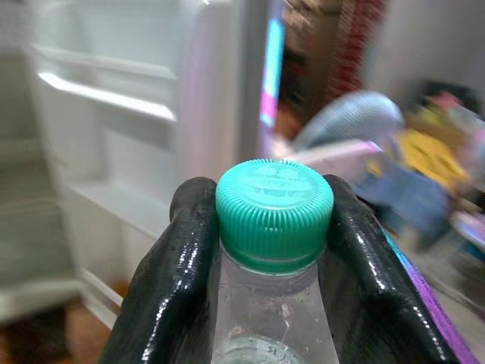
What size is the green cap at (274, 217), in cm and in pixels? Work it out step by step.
Actual size ~ 3.2 cm
Edge pixels: (274, 160), (274, 273)
Size in the image = 273 - 160 = 113 px
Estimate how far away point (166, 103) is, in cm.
36.5
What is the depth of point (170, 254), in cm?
6.3
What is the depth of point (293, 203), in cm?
7.3
